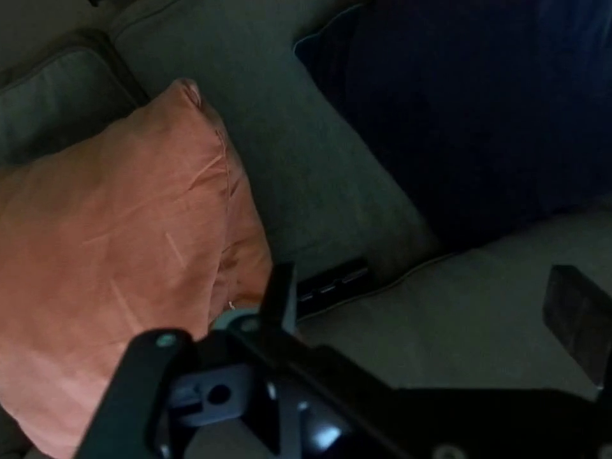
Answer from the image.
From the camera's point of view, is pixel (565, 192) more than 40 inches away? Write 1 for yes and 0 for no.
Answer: 0
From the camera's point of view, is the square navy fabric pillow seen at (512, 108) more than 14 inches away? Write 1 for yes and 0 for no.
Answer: 1
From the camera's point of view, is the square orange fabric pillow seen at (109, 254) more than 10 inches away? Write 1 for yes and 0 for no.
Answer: 1
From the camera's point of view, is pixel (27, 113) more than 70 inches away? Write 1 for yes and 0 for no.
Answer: 0
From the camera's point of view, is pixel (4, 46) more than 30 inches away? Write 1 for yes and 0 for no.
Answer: 1
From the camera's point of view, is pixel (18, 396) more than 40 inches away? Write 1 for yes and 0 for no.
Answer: 0
